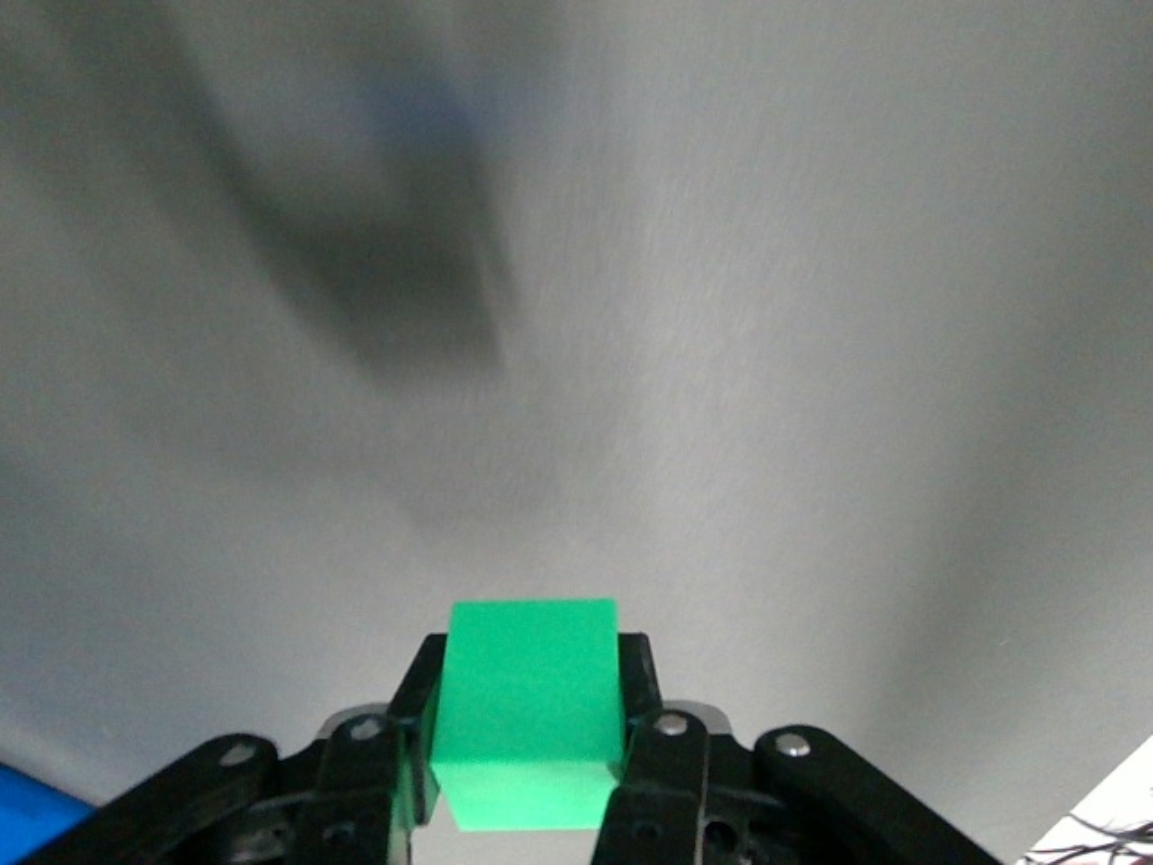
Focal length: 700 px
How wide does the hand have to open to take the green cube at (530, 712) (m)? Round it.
0.03 metres

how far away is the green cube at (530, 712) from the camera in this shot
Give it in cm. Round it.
13 centimetres

